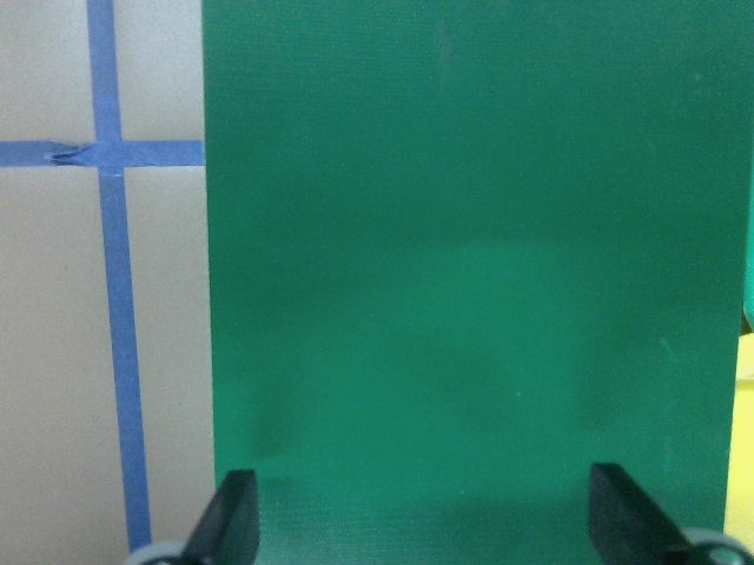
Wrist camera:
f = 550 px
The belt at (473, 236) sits 72 mm from the gripper's fingertips.
